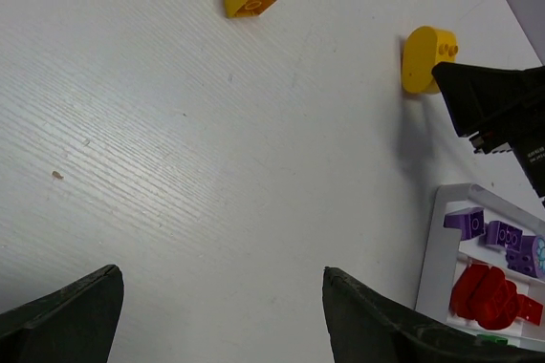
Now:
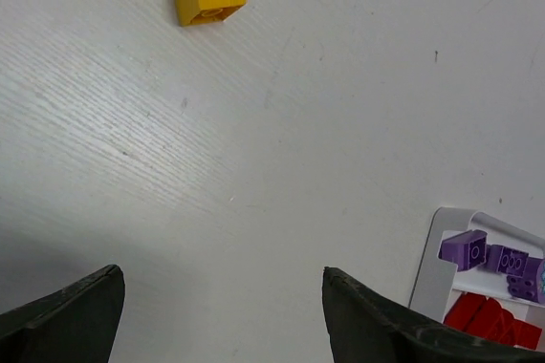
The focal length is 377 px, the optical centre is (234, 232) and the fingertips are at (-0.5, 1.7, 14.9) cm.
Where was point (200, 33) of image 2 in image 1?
[242, 24]
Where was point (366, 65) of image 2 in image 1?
[370, 58]
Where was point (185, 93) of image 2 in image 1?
[230, 70]
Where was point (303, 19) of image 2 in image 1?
[319, 18]
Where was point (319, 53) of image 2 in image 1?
[333, 45]
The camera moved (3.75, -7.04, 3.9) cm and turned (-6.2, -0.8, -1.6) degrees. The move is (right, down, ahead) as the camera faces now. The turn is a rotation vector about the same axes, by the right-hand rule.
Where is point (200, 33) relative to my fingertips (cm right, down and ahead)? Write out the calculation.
Match in image 1: (242, 24)
Lens distortion: small
Without the rotation = (242, 24) rotated by (6.2, 0.8, 1.6) degrees = (255, -33)
Disparity in y = -33 - 33 = -66 px
Pixels from centre = -33 - 232 = -265 px
Depth = (focal length * move down - pixels from centre * move ahead) / disparity = (377 * (-7.04) - (-265) * 3.9) / (-66) = (-2654.08 - (-1033.5)) / (-66) = -1620.58 / (-66) = 24.6 cm
Right of the camera: about -2.2 cm
Down from the camera: about -13.2 cm
Offset = (right, down, depth) - fingertips = (-2.2, -13.2, 24.6) - (-0.5, 1.7, 14.9) = (-1.7, -14.9, 9.7) cm
Is that point where the fingertips would close? no
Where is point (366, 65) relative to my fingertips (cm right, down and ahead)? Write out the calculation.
Match in image 1: (370, 58)
Lens distortion: small
Without the rotation = (370, 58) rotated by (6.2, 0.8, 1.6) degrees = (390, 9)
Disparity in y = 9 - 65 = -56 px
Pixels from centre = 9 - 232 = -223 px
Depth = (focal length * move down - pixels from centre * move ahead) / disparity = (377 * (-7.04) - (-223) * 3.9) / (-56) = (-2654.08 - (-869.7)) / (-56) = -1784.38 / (-56) = 31.9 cm
Right of the camera: about 11.3 cm
Down from the camera: about -14.3 cm
Offset = (right, down, depth) - fingertips = (11.3, -14.3, 31.9) - (-0.5, 1.7, 14.9) = (11.8, -16.0, 17.0) cm
Is that point where the fingertips would close? no
